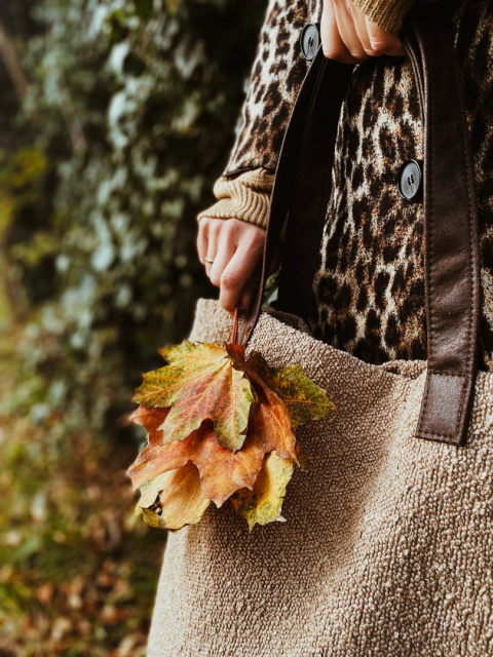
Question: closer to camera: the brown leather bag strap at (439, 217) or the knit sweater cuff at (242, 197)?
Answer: the brown leather bag strap

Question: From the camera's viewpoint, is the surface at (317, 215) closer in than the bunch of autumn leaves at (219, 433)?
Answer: no

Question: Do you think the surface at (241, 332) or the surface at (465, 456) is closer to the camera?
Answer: the surface at (465, 456)

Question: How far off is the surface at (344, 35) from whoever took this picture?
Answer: roughly 814 mm

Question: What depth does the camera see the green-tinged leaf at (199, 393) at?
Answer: roughly 820 mm

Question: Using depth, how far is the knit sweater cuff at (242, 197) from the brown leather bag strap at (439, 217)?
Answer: roughly 242 mm

